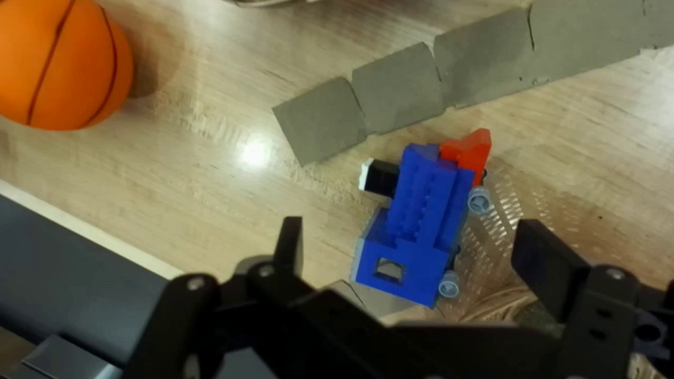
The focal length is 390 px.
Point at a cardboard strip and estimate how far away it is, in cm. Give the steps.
Position in the image: (396, 83)
Endpoints: (359, 102), (437, 76)
Size in the image = sqrt((437 - 359)^2 + (102 - 76)^2) = 82 px
True size ≈ 4.9 cm
Depth = focal length * true size / size in the image = 390 * 4.9 / 82 = 23.3 cm
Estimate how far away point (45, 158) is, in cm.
33.1
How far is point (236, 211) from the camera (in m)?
0.305
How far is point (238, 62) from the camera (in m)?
0.257
